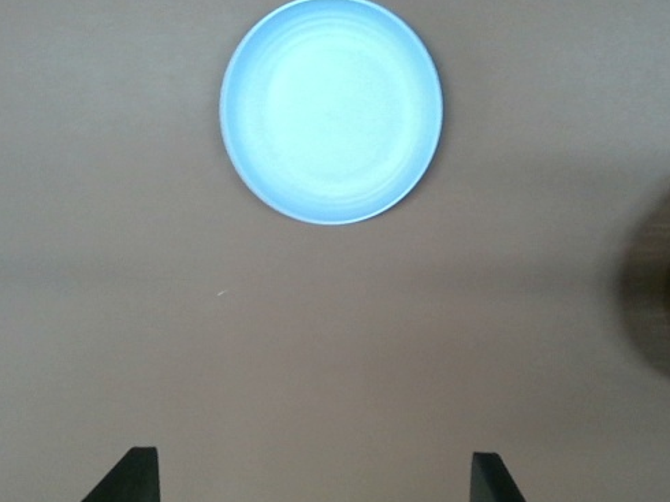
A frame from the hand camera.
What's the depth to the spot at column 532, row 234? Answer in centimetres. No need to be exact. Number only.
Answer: 52
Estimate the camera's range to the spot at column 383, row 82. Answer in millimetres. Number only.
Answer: 490
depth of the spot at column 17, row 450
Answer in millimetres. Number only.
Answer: 634
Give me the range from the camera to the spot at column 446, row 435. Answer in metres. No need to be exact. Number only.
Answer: 0.59
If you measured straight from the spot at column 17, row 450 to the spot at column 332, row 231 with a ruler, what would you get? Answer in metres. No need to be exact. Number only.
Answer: 0.47
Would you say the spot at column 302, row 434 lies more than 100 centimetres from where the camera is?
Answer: No.
